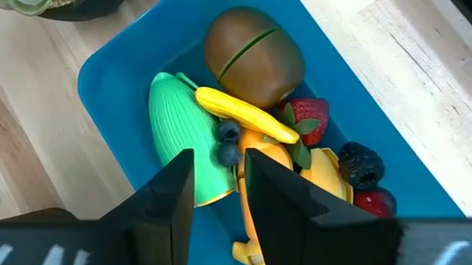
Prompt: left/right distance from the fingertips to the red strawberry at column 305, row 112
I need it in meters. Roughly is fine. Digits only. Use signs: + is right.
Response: 0.05

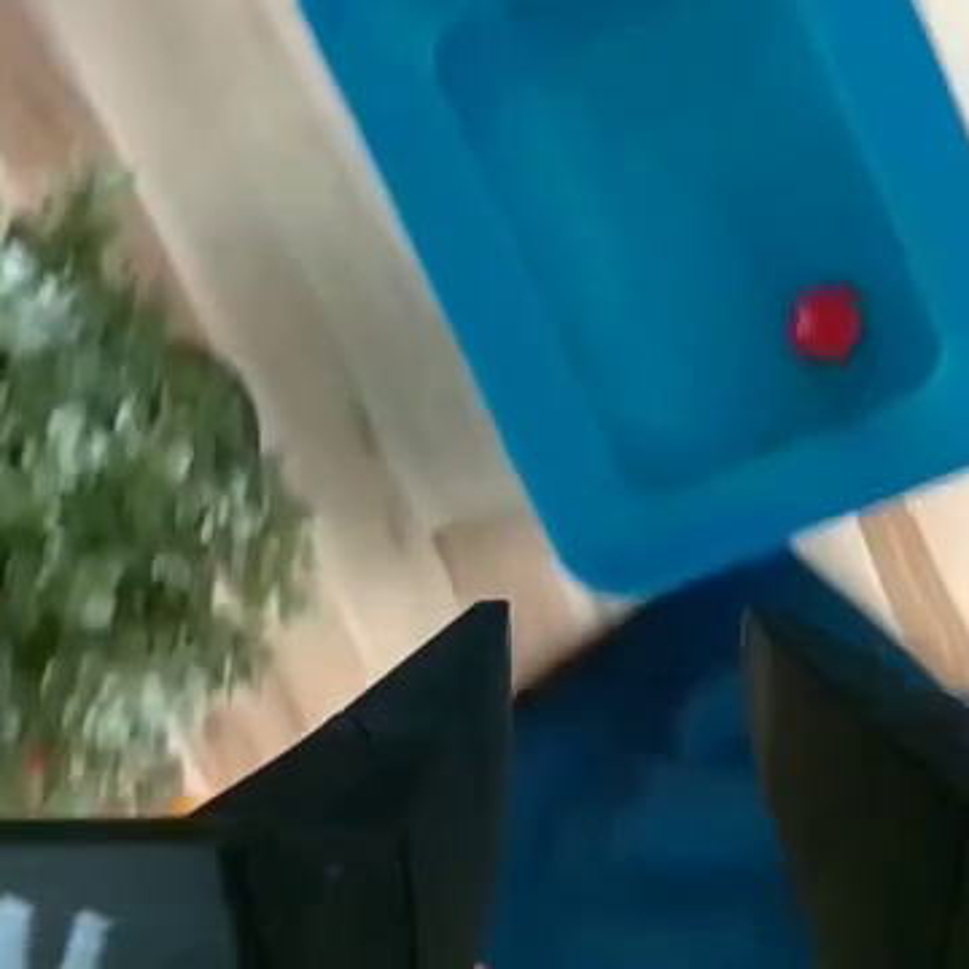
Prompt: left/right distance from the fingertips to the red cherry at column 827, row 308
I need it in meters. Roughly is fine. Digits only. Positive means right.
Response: 0.07

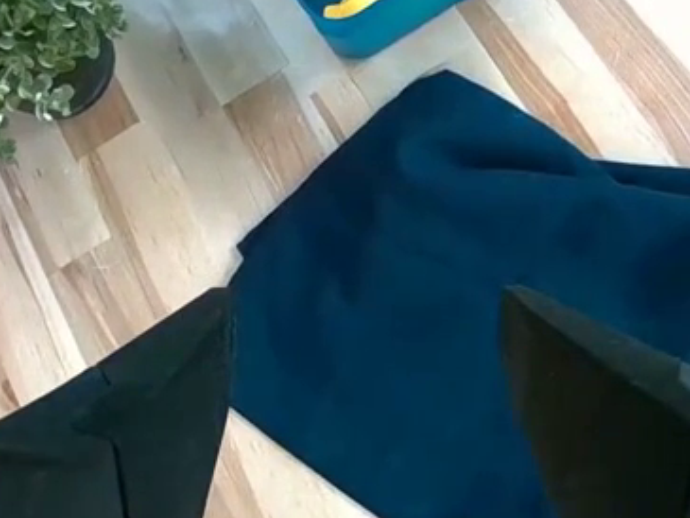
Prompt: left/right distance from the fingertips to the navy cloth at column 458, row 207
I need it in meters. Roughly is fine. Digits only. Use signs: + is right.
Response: 0.05

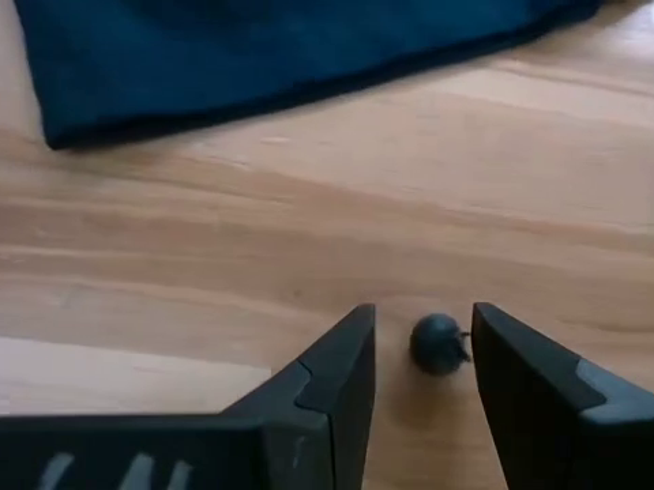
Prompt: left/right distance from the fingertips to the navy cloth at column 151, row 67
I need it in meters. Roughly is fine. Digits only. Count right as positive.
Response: -0.08

